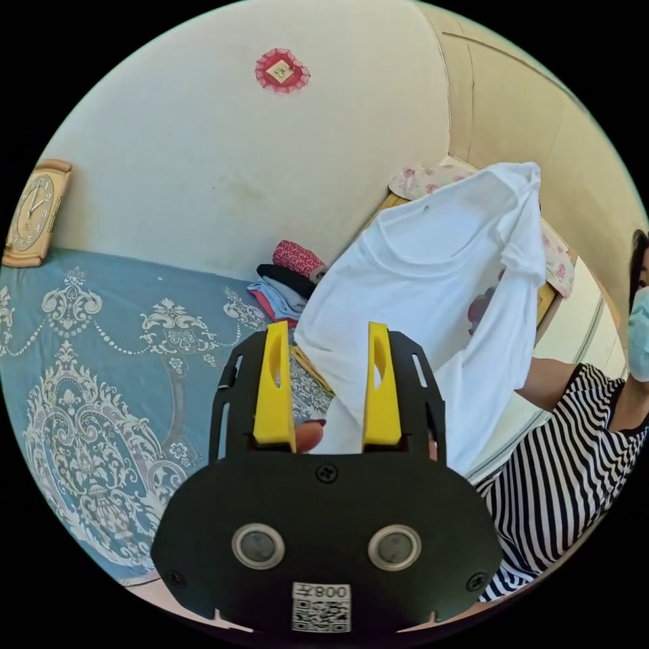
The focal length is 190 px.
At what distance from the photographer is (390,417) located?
67 millimetres

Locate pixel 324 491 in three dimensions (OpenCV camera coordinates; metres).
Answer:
(-0.001, 0.045, 0.042)

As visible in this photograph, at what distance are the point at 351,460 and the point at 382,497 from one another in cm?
1.5

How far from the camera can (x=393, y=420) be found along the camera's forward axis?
0.066 m

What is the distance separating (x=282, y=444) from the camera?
2.41 inches

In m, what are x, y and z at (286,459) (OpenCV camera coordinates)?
(-0.013, 0.039, 0.050)

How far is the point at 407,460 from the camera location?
1.92 inches

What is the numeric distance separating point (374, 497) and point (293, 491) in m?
0.023

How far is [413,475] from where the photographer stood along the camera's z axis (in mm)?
44

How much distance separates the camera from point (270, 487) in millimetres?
42

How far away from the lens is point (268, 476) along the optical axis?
4.5 centimetres

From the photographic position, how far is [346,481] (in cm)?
4.5

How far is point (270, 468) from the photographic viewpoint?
0.047 meters

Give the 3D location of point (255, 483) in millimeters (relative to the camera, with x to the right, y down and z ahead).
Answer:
(-21, 45, 43)
